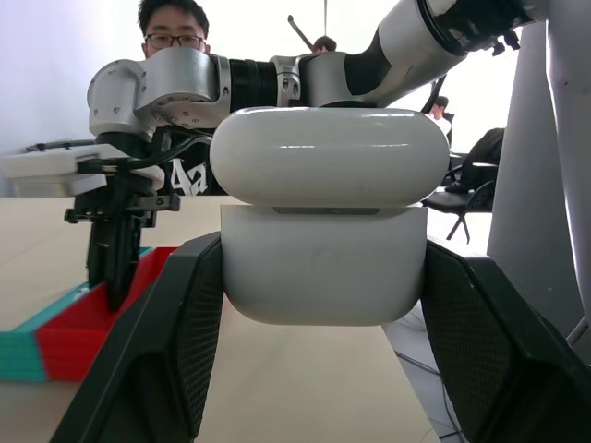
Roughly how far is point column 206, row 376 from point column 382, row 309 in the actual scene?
roughly 4.3 cm

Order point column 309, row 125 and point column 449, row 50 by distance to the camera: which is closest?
Should be point column 309, row 125.

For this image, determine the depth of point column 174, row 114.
30.7 cm.

